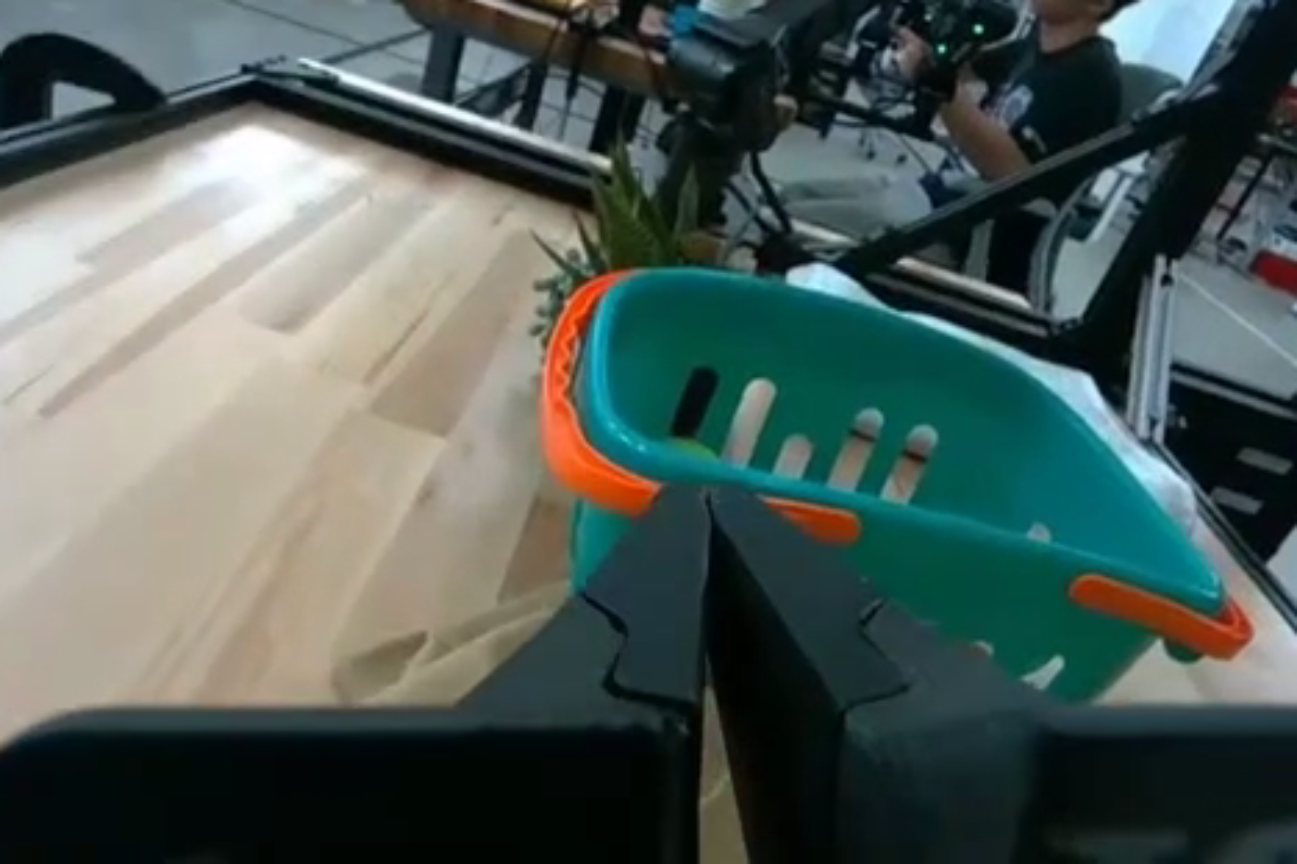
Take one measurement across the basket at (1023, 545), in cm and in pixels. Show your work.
Actual span: about 23.7 cm
Edge pixels: (542, 403), (1202, 556)
Span in pixels = sqrt((1202 - 542)^2 + (556 - 403)^2) = 678 px
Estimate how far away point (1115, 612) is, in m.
0.260
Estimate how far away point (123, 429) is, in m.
0.338
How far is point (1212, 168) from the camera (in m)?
0.683
